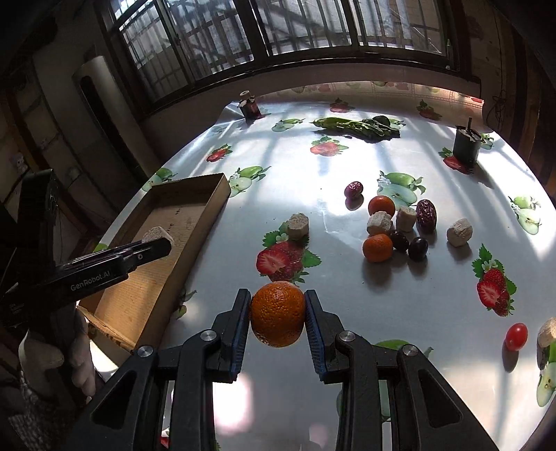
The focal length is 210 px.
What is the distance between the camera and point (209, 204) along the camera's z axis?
294mm

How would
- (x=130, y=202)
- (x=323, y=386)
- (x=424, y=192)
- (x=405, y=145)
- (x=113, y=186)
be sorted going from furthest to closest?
1. (x=113, y=186)
2. (x=130, y=202)
3. (x=405, y=145)
4. (x=424, y=192)
5. (x=323, y=386)

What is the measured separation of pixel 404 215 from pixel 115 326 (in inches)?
16.41

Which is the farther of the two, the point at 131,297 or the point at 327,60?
the point at 327,60

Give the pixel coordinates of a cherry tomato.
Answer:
(516, 336)

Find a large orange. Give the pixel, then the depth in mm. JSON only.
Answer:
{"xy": [277, 314], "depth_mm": 101}

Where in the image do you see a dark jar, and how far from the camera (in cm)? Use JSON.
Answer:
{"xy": [250, 105], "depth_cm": 58.2}

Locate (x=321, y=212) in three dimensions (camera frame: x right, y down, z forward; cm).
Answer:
(6.0, -3.6, 27.0)

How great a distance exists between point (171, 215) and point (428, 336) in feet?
1.368

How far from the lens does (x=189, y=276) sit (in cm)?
26.1

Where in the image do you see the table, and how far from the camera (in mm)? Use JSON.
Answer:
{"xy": [347, 173], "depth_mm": 308}

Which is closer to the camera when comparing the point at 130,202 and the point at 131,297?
the point at 131,297

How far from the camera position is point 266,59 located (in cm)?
102.0

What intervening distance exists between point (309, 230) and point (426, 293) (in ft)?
0.507

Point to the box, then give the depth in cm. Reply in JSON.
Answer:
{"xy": [194, 189], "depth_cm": 36.9}

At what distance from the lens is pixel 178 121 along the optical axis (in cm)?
145.7

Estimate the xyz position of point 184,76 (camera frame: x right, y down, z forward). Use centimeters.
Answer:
(-75.8, -136.9, 128.2)

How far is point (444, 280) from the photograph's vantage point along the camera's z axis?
0.549 ft

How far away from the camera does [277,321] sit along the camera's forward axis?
0.327 feet

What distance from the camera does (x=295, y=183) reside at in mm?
323

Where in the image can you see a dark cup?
(466,147)

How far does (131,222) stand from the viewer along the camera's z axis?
35.8 cm

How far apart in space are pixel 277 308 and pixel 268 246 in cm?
15.9
